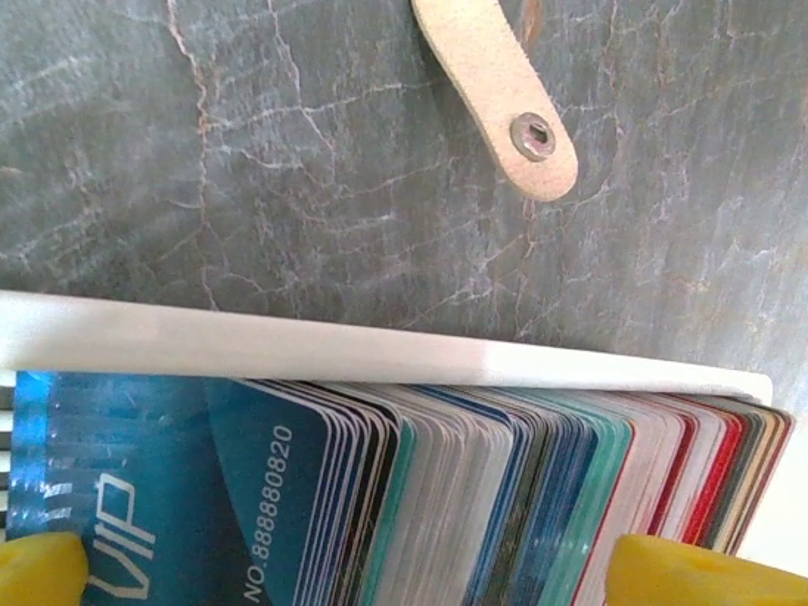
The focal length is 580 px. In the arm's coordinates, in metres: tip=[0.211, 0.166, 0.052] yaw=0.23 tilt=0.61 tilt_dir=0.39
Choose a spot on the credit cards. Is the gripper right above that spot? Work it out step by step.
Credit cards: at (457, 512)
Spot straight below the gripper: (348, 561)
Error right in the picture: about 0.014 m
Error up in the picture: about 0.010 m
Picture right, in the arm's axes = (cos(yaw), sin(yaw)) = (cos(0.23), sin(0.23)) = (0.974, 0.228)
Picture up, in the arm's axes = (-sin(yaw), cos(yaw)) = (-0.228, 0.974)
Move = error right * picture right + error up * picture up = 0.014 * (0.974, 0.228) + 0.010 * (-0.228, 0.974) = (0.011, 0.013) m
Goal = tip + move = (0.211, 0.166) + (0.011, 0.013) = (0.222, 0.179) m
Distance to move = sqrt(0.011^2 + 0.013^2) = 0.017 m
Lined up (within 0.02 m)? 0.017 < 0.02, so yes
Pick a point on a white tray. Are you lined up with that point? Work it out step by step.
White tray: at (311, 341)
Spot straight below the gripper: (348, 561)
Error right in the picture: about -0.006 m
Error up in the picture: about 0.039 m
Picture right, in the arm's axes = (cos(yaw), sin(yaw)) = (cos(0.23), sin(0.23)) = (0.974, 0.228)
Picture up, in the arm's axes = (-sin(yaw), cos(yaw)) = (-0.228, 0.974)
Move = error right * picture right + error up * picture up = -0.006 * (0.974, 0.228) + 0.039 * (-0.228, 0.974) = (-0.015, 0.037) m
Goal = tip + move = (0.211, 0.166) + (-0.015, 0.037) = (0.196, 0.203) m
Distance to move = sqrt((-0.015)^2 + 0.037^2) = 0.040 m
Lined up (within 0.02 m)? 0.040 >= 0.02, so no
